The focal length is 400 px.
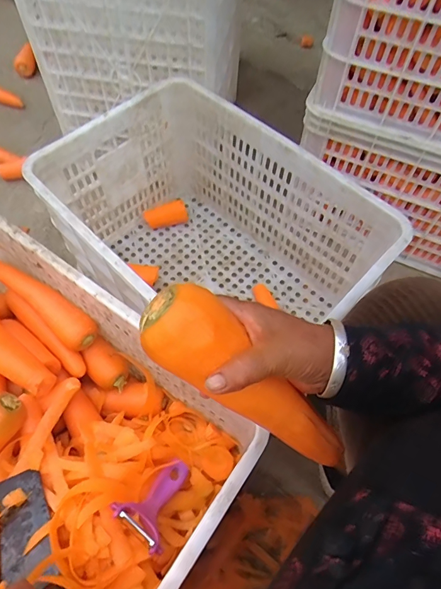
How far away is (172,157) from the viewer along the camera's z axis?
81.3 centimetres

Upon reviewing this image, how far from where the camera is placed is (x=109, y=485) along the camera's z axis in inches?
18.49

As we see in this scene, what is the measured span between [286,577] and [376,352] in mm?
148

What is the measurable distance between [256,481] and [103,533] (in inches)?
11.09

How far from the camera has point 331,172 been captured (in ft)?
1.900

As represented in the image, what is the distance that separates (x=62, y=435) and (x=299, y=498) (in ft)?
1.237

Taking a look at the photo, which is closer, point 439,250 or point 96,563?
point 96,563

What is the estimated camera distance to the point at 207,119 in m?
0.684

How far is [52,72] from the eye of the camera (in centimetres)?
70.6

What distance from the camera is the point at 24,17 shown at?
63.6cm

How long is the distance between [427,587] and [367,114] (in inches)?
23.93

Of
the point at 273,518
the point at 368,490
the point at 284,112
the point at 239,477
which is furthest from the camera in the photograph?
the point at 284,112

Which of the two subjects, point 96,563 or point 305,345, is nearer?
point 305,345

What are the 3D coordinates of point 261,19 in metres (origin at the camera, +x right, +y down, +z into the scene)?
(0.110, -0.742, 1.078)

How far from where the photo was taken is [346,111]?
2.029ft

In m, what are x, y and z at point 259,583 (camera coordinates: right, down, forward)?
(0.056, 0.418, 0.577)

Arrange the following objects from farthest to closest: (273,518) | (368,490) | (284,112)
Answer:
1. (284,112)
2. (273,518)
3. (368,490)

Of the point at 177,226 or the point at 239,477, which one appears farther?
the point at 177,226

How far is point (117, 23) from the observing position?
24.51 inches

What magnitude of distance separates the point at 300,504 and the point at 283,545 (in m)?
0.064

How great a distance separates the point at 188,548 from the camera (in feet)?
1.203

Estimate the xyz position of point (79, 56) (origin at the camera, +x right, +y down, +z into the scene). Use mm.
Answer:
(-239, -403, 676)

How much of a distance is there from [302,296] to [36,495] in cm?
54.8
